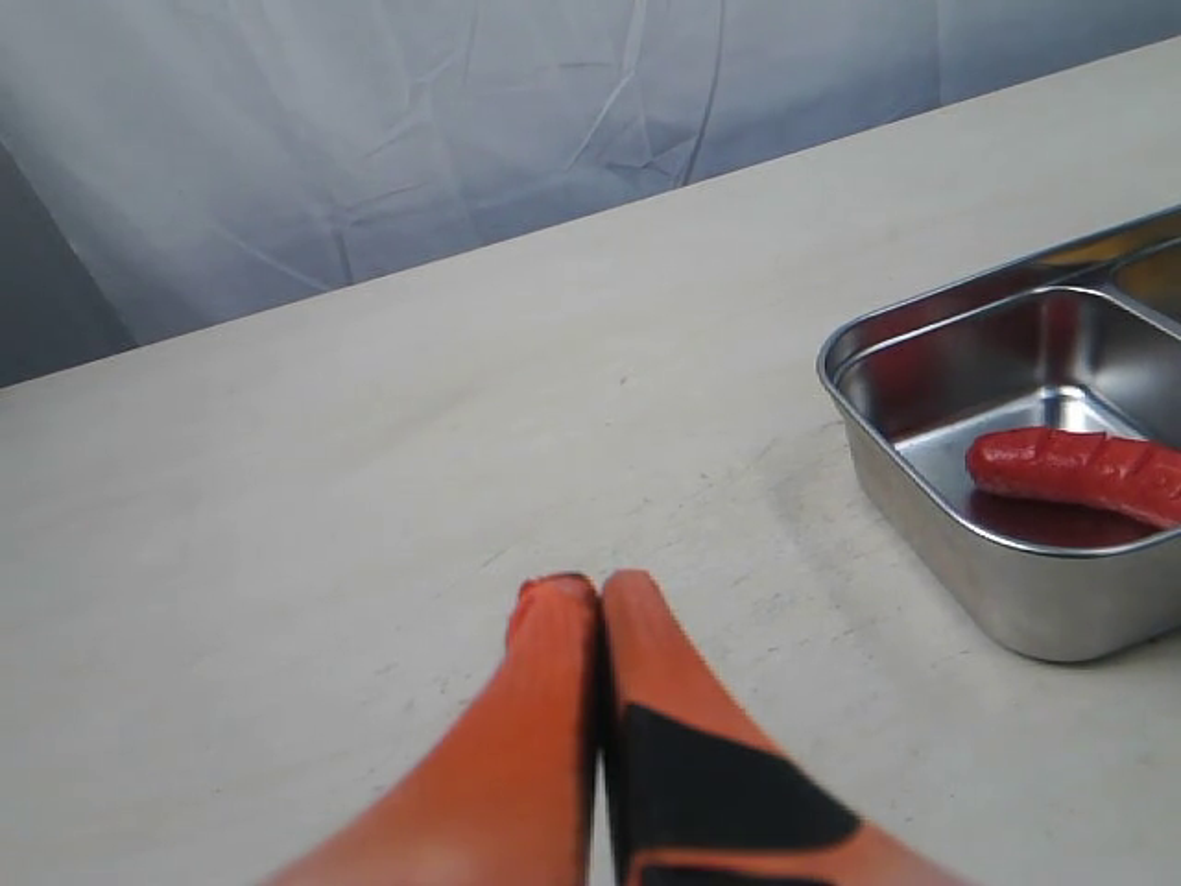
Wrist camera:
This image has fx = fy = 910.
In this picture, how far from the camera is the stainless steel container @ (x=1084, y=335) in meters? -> 0.386
